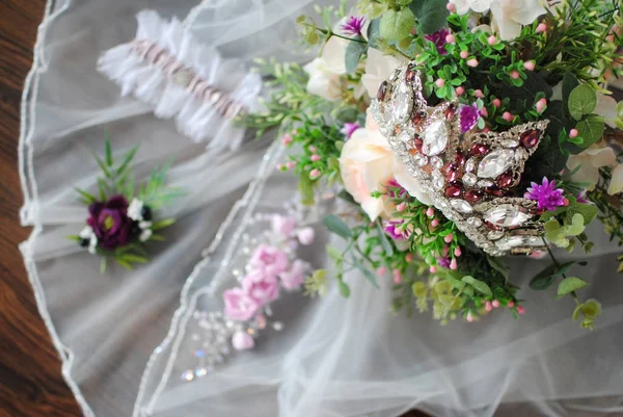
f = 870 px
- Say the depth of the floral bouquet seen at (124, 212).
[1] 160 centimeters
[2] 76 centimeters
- [2] 76 centimeters
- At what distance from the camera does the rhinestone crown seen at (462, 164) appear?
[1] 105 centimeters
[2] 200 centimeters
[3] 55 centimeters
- [3] 55 centimeters
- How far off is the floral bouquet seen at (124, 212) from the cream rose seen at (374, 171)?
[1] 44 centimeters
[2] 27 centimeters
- [2] 27 centimeters
